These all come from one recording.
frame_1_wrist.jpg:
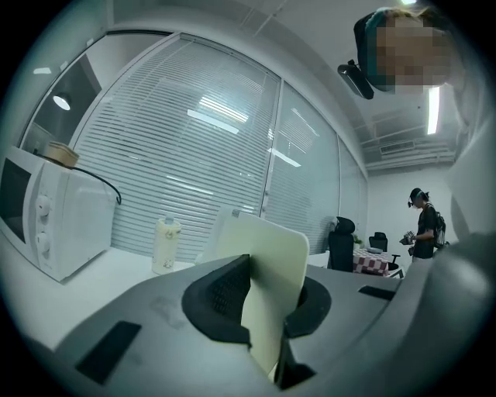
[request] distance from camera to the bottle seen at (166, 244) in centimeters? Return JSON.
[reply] {"value_cm": 30.6}
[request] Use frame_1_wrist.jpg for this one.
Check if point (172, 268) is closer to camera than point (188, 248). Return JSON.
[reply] {"value": true}
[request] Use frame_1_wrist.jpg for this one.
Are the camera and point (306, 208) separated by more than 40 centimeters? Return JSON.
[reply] {"value": true}
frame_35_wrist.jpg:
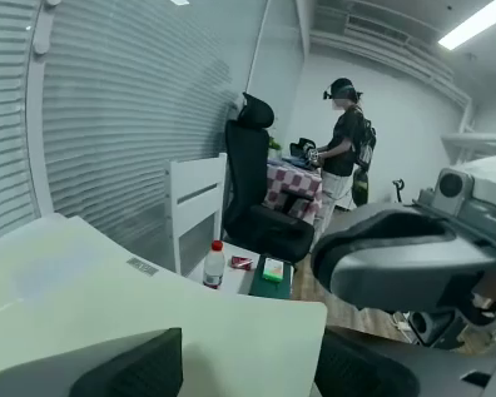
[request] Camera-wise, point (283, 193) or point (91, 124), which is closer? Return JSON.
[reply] {"value": "point (91, 124)"}
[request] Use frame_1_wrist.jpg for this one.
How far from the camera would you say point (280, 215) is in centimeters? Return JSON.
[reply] {"value_cm": 74.1}
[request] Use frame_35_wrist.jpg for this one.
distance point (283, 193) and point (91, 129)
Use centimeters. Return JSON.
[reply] {"value_cm": 129.2}
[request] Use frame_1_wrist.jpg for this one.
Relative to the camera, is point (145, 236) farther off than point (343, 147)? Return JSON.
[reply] {"value": false}
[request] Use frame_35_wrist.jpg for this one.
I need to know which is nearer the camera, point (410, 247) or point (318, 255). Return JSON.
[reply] {"value": "point (410, 247)"}
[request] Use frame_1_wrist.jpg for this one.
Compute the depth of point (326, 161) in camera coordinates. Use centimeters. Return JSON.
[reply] {"value_cm": 108.9}
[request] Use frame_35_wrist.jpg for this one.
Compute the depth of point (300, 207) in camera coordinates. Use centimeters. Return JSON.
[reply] {"value_cm": 148.2}
